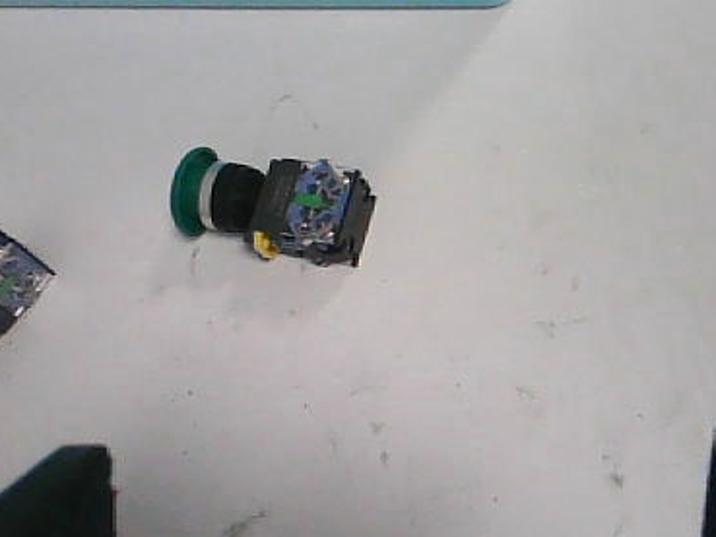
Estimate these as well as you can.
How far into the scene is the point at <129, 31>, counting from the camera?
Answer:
approximately 462 mm
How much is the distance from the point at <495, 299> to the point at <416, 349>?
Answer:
approximately 36 mm
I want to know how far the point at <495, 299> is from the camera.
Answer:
approximately 361 mm
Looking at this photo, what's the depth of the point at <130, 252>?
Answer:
approximately 421 mm
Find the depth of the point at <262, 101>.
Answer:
approximately 425 mm
